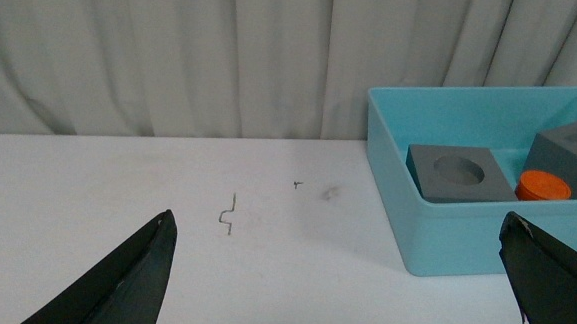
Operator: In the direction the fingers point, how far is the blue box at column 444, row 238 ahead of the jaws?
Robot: 185 millimetres
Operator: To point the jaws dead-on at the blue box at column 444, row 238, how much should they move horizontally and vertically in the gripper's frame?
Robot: 127 millimetres to the right, then 193 millimetres down
